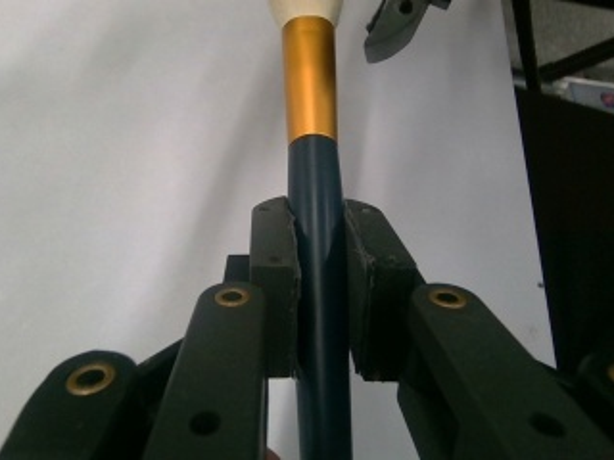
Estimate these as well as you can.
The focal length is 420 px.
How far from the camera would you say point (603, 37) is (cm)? 169.2 cm.
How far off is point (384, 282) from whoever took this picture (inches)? 3.0 in.
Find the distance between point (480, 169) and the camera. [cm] 19.3 cm.
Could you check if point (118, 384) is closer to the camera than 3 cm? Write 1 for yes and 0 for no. 0
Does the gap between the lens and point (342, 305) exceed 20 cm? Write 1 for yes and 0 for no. 0
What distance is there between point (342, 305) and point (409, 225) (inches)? 3.7 in.
